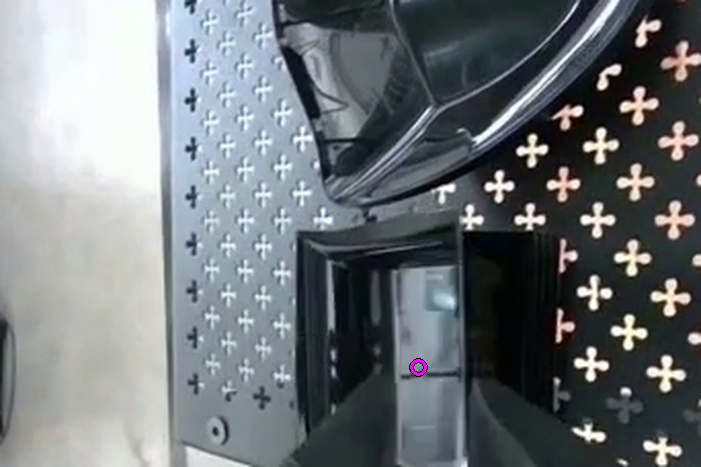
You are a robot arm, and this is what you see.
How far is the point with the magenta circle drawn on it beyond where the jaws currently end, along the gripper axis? approximately 4.0 cm
